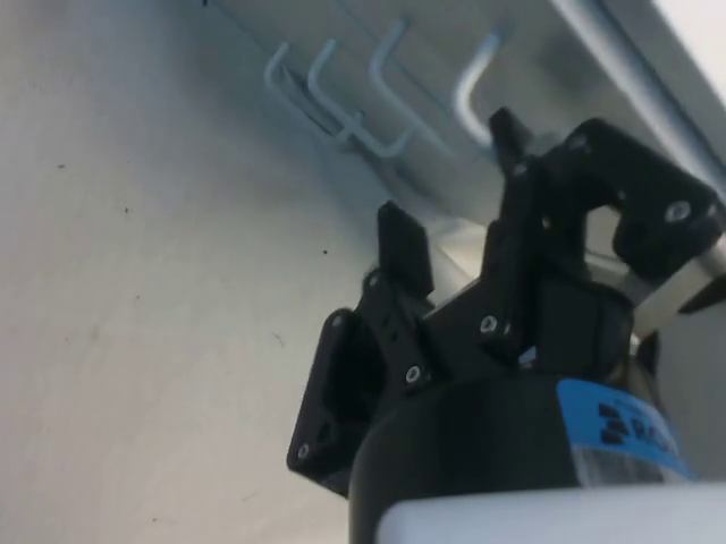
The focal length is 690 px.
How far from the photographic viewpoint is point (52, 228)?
0.448 m

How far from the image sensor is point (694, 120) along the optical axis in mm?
203

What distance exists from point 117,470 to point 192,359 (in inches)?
3.80

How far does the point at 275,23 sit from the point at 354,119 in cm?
8.6

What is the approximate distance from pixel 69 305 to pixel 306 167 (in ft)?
0.619

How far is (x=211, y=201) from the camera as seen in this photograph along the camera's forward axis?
48.4 cm

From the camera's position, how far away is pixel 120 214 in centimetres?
46.3

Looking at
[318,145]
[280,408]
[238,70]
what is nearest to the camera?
[238,70]

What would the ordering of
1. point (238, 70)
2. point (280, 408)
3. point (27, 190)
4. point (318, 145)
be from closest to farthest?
point (27, 190) < point (238, 70) < point (318, 145) < point (280, 408)

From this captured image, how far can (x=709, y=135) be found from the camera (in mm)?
205

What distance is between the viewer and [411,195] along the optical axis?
1.754 ft

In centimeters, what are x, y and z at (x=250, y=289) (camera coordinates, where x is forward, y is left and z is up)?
(51.3, 8.6, -0.4)

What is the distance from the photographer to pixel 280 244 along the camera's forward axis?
1.684ft

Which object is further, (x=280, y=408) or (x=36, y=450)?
(x=280, y=408)

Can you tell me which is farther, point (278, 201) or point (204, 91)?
point (278, 201)

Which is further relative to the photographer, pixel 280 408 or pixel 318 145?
pixel 280 408

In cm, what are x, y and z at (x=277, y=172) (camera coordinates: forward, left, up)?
(49.7, 6.4, 8.0)

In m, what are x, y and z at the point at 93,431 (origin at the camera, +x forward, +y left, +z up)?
(0.492, 0.192, -0.104)

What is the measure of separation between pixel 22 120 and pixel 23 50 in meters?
0.041

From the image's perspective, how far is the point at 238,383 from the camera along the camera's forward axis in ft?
1.732

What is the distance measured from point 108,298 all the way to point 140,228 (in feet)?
0.174

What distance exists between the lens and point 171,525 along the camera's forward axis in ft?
1.755

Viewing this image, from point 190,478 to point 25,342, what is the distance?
160 millimetres
